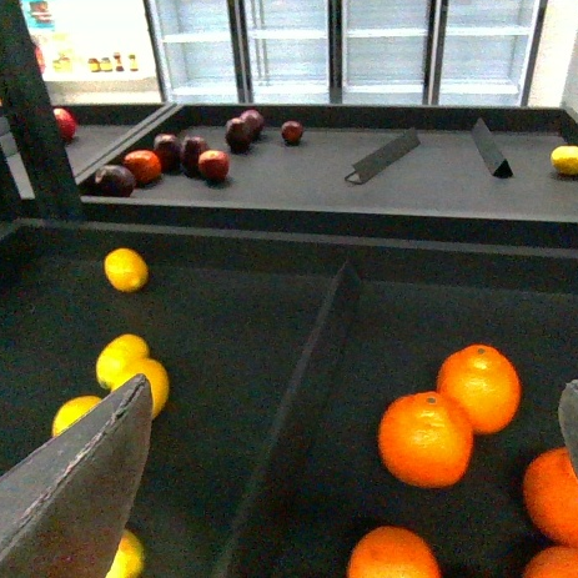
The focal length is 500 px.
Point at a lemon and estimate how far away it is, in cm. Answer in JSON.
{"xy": [124, 266], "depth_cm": 83.2}
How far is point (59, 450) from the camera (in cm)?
7.6
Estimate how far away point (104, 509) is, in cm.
8.1
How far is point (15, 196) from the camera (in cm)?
95.5
